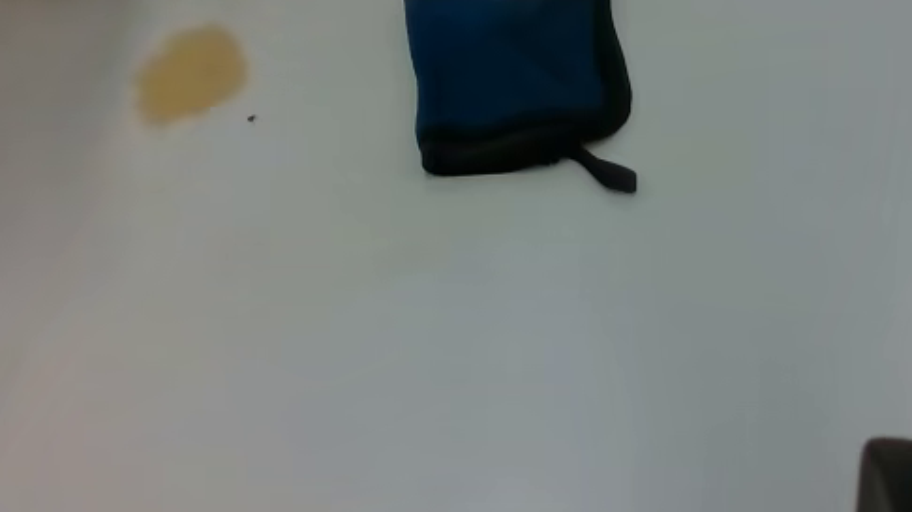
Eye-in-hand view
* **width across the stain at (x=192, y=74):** 5.9 cm
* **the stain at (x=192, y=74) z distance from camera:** 60.6 cm
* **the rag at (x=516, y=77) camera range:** 57.3 cm
